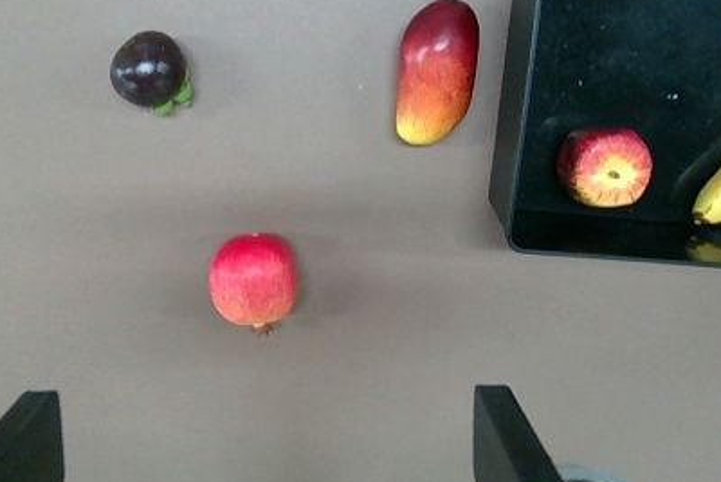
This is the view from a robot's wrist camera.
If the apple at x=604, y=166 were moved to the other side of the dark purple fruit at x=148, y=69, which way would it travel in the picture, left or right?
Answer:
left
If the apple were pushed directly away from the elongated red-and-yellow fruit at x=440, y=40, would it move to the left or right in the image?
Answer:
right
